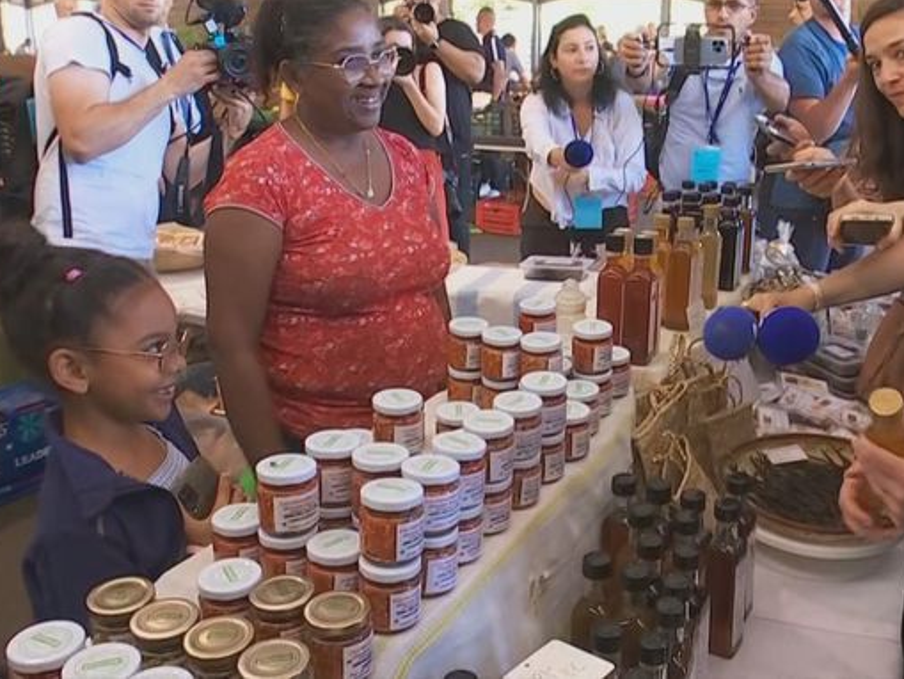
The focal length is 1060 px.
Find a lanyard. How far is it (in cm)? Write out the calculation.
Location: (721, 98)
Opposite edges: (711, 144), (732, 61)
Span in pixels = sqrt((732 - 711)^2 + (144 - 61)^2) = 86 px
Physical span ≈ 28.1 cm
Distance from the camera = focal length * physical span / span in pixels = 1060 * 28.1 / 86 = 346.3 cm
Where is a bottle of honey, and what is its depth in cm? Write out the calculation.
Location: (642, 304)
Opposite edges: (640, 363), (645, 233)
Span in pixels = sqrt((645 - 640)^2 + (363 - 233)^2) = 130 px
Physical span ≈ 23.7 cm
Distance from the camera = focal length * physical span / span in pixels = 1060 * 23.7 / 130 = 193.2 cm
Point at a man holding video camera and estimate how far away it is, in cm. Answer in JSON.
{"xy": [123, 107], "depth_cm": 264.8}
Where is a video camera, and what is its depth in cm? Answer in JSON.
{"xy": [226, 34], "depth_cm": 285.1}
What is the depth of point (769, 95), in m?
3.37
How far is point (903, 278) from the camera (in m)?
1.98
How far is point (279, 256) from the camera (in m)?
1.89
